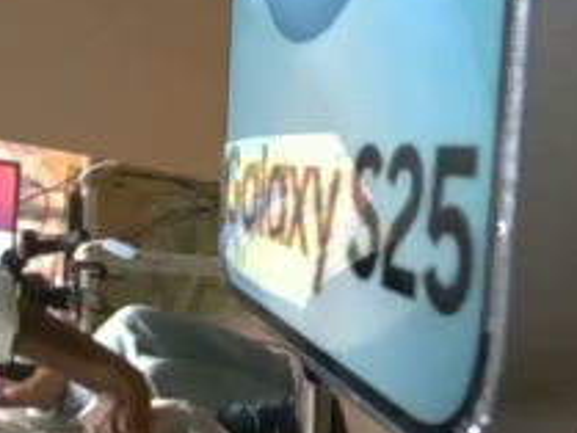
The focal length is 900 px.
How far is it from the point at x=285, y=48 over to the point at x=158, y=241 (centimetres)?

Estimated: 246.2 centimetres.

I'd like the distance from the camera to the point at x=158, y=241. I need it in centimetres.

Maybe 251.3 centimetres.

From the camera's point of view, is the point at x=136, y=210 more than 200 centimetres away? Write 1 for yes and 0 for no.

1

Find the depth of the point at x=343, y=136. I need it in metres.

About 0.063 metres from the camera.

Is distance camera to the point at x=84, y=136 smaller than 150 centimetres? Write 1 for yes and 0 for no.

1

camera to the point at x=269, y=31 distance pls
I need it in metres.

The depth is 0.085 metres.

